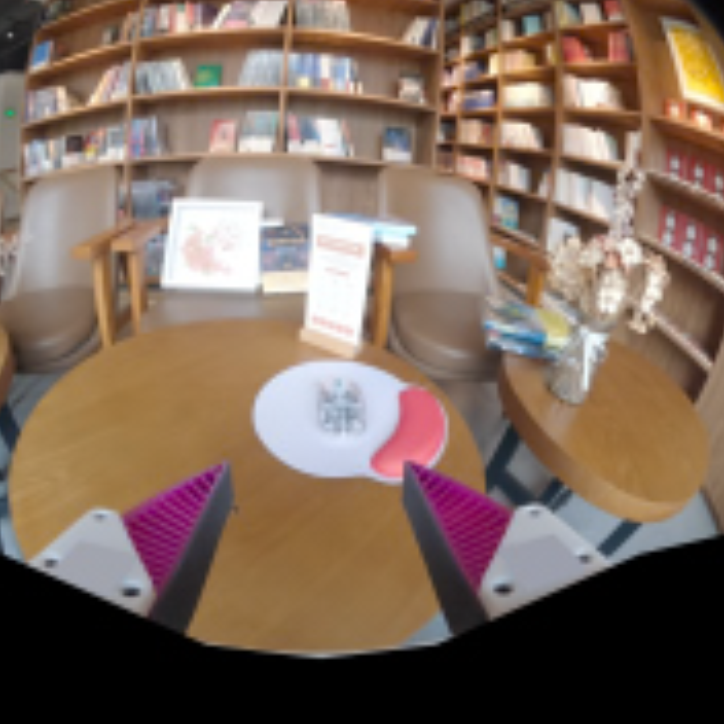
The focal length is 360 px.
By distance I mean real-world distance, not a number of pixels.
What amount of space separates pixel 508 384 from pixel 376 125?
2.013 meters

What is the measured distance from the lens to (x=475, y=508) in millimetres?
116

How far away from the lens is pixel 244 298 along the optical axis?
97.3 centimetres

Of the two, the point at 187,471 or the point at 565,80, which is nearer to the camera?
the point at 187,471

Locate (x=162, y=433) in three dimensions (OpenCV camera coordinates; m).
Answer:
(-0.238, 0.092, 0.383)

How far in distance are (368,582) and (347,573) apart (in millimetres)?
20

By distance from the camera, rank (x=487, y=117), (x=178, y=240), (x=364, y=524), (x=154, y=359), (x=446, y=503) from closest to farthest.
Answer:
1. (x=446, y=503)
2. (x=364, y=524)
3. (x=154, y=359)
4. (x=178, y=240)
5. (x=487, y=117)

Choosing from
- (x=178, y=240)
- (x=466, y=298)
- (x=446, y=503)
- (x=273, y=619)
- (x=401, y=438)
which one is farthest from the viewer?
(x=466, y=298)

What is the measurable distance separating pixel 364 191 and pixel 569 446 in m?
2.129

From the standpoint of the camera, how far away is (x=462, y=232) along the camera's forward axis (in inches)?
48.87

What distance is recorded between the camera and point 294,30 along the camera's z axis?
125.4cm

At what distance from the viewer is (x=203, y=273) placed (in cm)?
97.7

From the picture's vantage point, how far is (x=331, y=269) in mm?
554

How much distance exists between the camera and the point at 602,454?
0.454m

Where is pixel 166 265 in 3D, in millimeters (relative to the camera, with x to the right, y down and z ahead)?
(-574, -281, 925)

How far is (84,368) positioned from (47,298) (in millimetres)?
707

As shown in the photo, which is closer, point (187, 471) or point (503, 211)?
point (187, 471)

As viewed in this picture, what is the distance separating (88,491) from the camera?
0.919 feet

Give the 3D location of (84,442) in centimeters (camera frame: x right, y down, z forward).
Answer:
(-33.1, 10.8, 33.3)

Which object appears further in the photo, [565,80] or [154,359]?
[565,80]

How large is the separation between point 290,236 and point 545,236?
2.104m

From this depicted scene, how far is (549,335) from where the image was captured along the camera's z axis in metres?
0.681

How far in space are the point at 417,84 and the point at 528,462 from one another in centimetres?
205.4
